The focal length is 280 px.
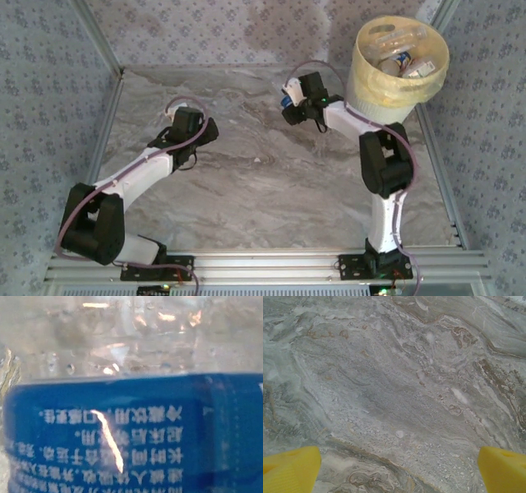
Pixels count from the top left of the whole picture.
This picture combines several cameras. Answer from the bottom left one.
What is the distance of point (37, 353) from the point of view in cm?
17.5

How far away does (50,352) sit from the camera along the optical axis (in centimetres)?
17.3

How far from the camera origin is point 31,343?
0.177m

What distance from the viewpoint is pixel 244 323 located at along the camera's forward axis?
0.188 m

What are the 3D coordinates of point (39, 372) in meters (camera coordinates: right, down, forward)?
(-0.055, -0.013, 0.173)

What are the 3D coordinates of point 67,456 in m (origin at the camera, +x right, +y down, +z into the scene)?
(-0.011, 0.011, 0.051)

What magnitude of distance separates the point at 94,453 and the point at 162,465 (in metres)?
0.012

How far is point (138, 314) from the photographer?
181 millimetres

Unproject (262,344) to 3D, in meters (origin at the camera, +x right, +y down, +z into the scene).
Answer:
(0.093, -0.036, 0.191)

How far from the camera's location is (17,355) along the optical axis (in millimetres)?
181

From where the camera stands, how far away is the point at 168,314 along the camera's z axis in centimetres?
18.1

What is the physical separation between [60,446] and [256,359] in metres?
0.172

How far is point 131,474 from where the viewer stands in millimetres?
48

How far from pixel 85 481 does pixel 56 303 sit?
0.156m

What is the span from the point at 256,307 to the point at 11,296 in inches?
6.59

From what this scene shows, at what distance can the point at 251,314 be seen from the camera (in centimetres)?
19.0

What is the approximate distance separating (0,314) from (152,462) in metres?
0.175
